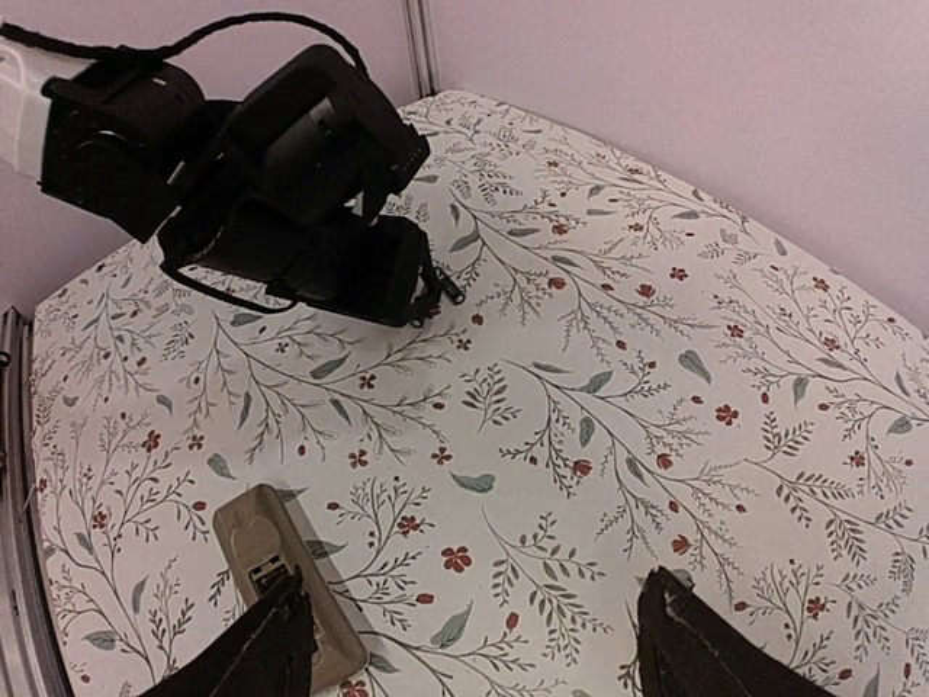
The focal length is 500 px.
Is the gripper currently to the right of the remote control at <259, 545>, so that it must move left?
Yes.
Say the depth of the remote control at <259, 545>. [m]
0.253
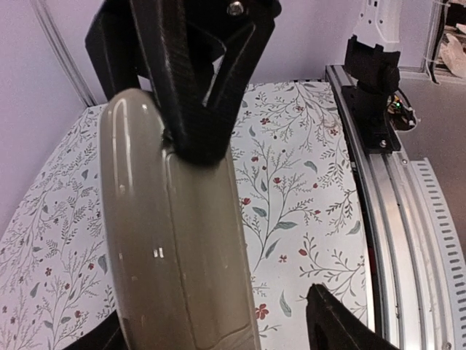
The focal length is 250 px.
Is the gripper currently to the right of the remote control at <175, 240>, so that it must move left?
Yes.
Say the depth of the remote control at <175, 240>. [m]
0.060
